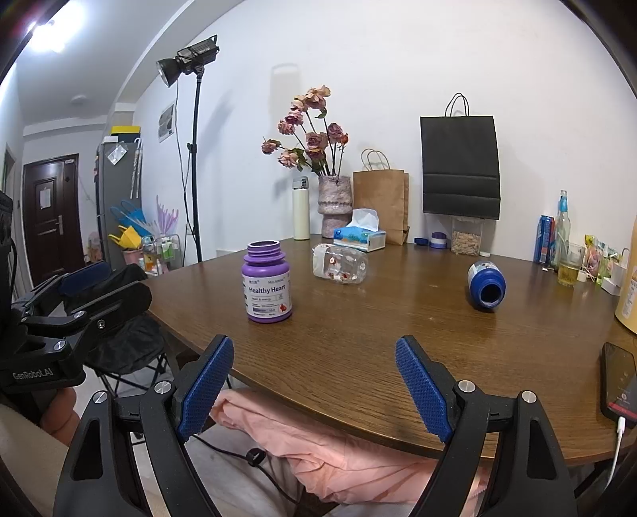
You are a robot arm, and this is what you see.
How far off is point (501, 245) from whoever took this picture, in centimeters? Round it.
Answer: The camera is 67cm from point (501, 245).
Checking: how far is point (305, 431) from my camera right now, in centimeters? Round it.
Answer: Around 25cm.
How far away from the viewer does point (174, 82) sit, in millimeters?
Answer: Roughly 755mm.
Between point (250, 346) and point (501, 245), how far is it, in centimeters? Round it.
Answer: Straight line: 85cm.
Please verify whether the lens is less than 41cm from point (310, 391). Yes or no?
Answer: yes
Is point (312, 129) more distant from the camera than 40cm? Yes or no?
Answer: yes
